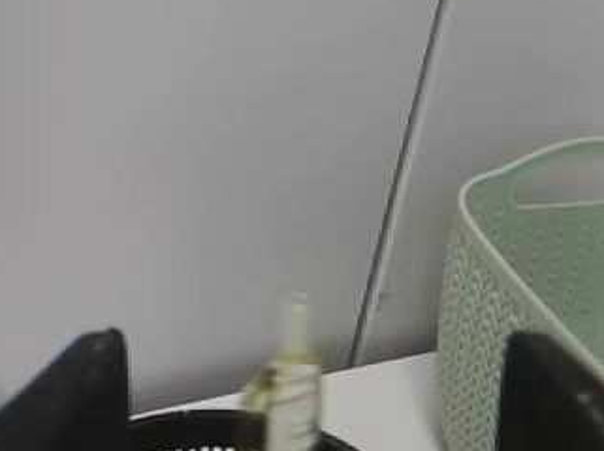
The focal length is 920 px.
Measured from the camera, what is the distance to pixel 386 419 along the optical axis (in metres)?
0.344

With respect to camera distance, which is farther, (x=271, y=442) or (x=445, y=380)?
(x=445, y=380)

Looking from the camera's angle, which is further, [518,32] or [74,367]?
[518,32]

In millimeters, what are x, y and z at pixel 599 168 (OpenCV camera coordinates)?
(112, -22, 350)

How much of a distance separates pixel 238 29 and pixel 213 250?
81mm

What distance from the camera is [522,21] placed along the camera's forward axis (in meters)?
0.308

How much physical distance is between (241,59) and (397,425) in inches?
5.92

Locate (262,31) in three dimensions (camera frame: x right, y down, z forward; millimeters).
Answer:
(-11, -57, 265)

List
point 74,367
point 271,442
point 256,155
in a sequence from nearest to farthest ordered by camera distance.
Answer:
point 74,367, point 271,442, point 256,155

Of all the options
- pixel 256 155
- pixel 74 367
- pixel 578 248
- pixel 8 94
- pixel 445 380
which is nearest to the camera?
pixel 74 367

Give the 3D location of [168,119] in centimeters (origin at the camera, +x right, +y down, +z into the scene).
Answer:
(-3.9, -3.1, 26.9)

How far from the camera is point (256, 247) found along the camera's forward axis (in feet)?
1.040

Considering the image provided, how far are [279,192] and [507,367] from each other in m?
0.196

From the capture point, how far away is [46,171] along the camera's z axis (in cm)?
26.2

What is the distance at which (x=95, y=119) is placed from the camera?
0.847 feet

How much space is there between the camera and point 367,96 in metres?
0.298

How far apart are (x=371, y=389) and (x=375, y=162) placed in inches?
3.63

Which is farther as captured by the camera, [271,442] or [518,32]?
[518,32]

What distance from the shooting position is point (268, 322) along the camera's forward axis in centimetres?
34.3

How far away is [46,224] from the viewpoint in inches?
10.72

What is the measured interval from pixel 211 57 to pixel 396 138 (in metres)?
0.080

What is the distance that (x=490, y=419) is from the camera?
0.289 meters

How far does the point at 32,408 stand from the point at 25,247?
185 mm
